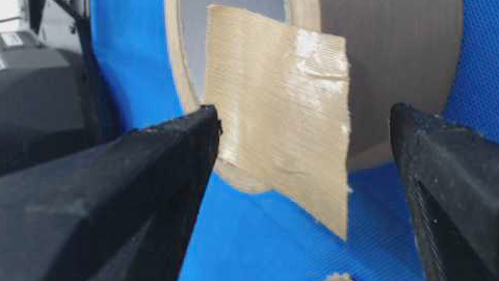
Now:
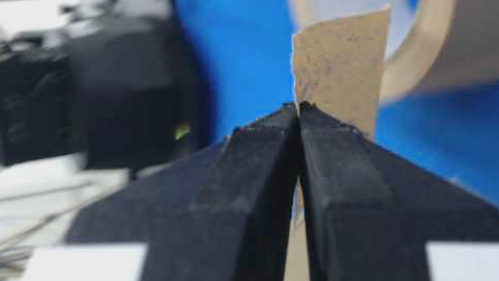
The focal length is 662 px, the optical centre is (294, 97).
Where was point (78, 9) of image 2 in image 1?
[0, 37]
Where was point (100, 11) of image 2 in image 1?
[22, 40]
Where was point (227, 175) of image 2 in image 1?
on the gripper
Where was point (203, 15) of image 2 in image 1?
[117, 52]
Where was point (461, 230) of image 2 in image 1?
on the gripper
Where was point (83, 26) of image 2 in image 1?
out of view
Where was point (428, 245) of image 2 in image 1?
on the gripper
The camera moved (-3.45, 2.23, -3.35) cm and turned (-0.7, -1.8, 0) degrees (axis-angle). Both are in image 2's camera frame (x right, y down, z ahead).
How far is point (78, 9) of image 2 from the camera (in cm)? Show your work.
In image 1: (0, 37)
Lens distortion: small
With the camera's turn undone = (0, 37) rotated by (0.7, 1.8, 0) degrees = (24, 30)
Shift in x = 24 - 78 = -54 px
Pixels from centre = 24 - 294 = -270 px
Depth = (focal length * move right - pixels from centre * move ahead) / shift = (662 * (-3.45) - (-270) * (-3.35)) / (-54) = (-2283.9 - 904.5) / (-54) = -3188.4 / (-54) = 59.0 cm
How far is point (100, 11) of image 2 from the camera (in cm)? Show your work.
In image 1: (22, 40)
Lens distortion: small
With the camera's turn undone = (22, 40) rotated by (0.7, 1.8, 0) degrees = (46, 33)
Shift in x = 46 - 100 = -54 px
Pixels from centre = 46 - 294 = -248 px
Depth = (focal length * move right - pixels from centre * move ahead) / shift = (662 * (-3.45) - (-248) * (-3.35)) / (-54) = (-2283.9 - 830.8) / (-54) = -3114.7 / (-54) = 57.7 cm
